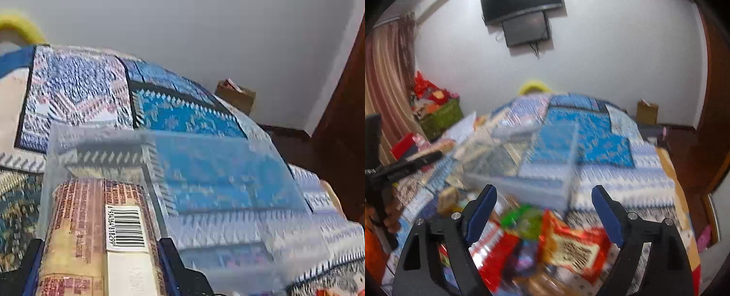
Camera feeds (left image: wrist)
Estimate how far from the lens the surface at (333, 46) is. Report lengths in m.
1.861 metres
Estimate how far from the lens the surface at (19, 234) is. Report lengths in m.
0.240 metres
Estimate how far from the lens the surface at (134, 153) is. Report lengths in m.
0.373 metres
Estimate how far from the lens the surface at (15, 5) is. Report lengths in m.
0.986 metres
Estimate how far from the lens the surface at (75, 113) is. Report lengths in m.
0.406 metres
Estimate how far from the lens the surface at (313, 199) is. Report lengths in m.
0.462 metres
